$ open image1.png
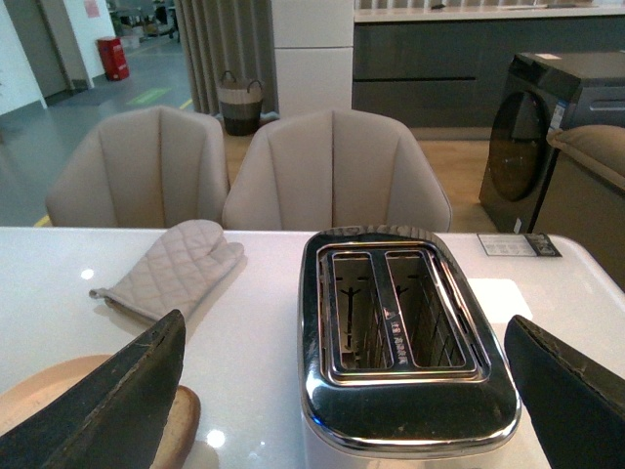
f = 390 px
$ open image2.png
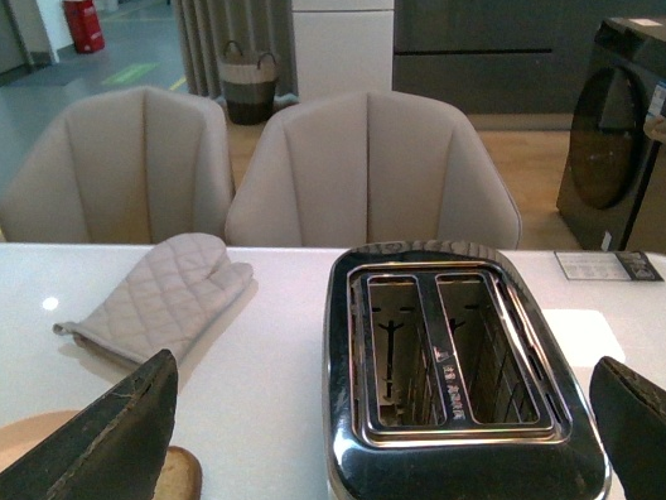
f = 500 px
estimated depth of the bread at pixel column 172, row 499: 38.0 cm
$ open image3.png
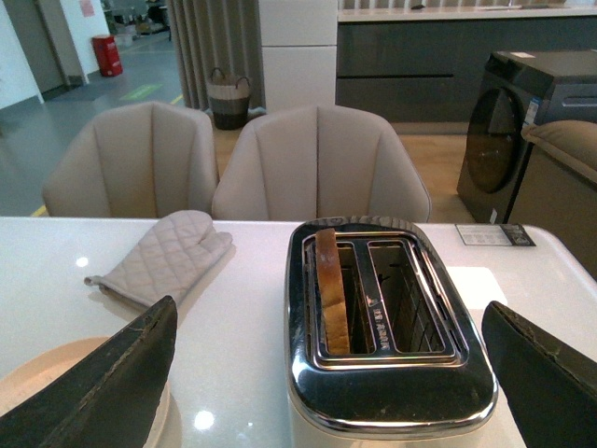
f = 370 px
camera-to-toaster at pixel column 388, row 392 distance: 24.6 cm
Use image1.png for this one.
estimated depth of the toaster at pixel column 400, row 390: 25.8 cm
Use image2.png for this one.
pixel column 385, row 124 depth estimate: 89.9 cm
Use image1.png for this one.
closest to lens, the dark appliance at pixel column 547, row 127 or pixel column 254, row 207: pixel column 254, row 207
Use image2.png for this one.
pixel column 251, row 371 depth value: 57.3 cm
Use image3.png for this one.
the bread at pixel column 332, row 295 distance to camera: 30.8 cm
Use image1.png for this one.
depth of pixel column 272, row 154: 88.7 cm
